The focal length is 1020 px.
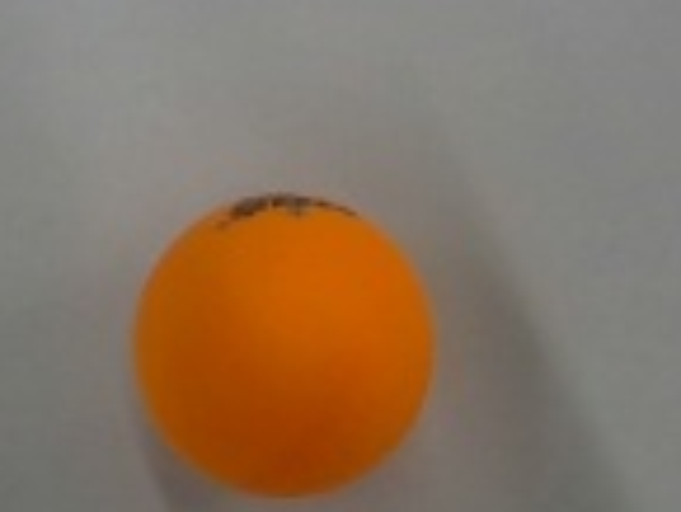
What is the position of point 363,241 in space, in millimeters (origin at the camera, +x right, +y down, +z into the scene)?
(3, -2, 130)

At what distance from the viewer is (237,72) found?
6.52 inches

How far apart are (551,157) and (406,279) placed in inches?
1.82

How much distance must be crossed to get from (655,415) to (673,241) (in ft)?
0.089

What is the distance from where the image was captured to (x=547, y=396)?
159mm

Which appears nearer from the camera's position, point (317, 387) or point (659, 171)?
point (317, 387)

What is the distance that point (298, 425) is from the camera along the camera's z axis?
12.6 centimetres

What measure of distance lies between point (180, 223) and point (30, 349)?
0.100 feet

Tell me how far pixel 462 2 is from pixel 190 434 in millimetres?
86

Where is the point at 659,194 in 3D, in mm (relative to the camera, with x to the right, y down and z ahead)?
(50, -10, 165)

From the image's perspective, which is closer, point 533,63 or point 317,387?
point 317,387

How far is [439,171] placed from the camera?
6.47 inches

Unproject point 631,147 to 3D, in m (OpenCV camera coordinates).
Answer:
(0.046, -0.018, 0.167)

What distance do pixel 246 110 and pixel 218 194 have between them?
15 mm

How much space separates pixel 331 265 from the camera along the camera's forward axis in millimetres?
127

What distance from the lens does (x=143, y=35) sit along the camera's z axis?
16.6 centimetres

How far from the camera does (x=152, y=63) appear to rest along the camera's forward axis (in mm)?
165

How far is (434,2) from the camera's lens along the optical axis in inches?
6.67

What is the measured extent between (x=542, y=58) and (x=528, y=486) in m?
0.068

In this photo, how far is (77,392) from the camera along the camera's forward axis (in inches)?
6.13
